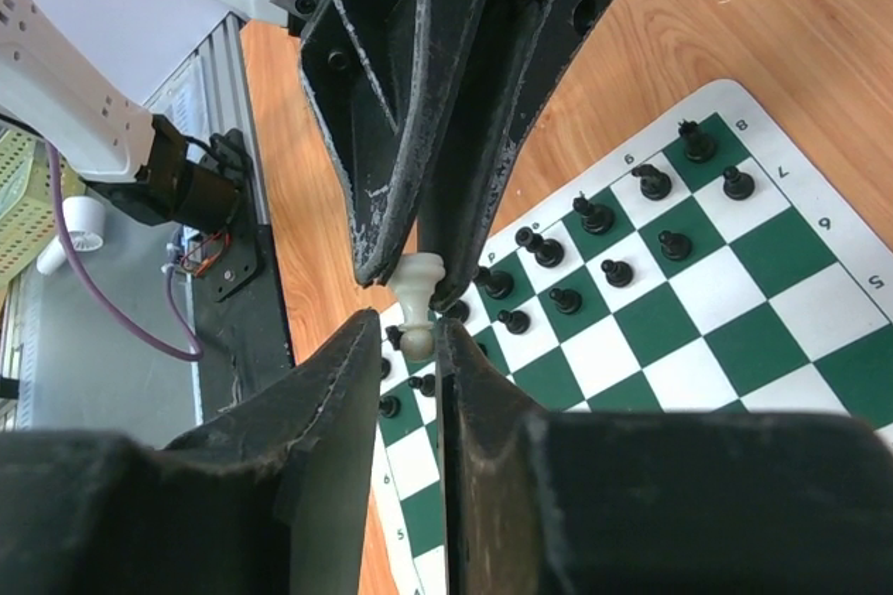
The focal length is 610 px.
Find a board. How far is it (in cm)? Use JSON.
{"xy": [791, 322], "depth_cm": 30.0}
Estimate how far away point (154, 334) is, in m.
0.660
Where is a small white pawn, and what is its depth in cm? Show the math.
Pixel: (417, 276)
Opposite edges: (405, 357), (419, 253)
Apparent size = √((419 - 405)² + (357 - 253)²) = 105 px
True size ≈ 2.4 cm
Depth = focal length · true size / apparent size = 610 · 2.4 / 105 = 13.9 cm
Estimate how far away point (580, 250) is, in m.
0.383
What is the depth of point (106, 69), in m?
0.805
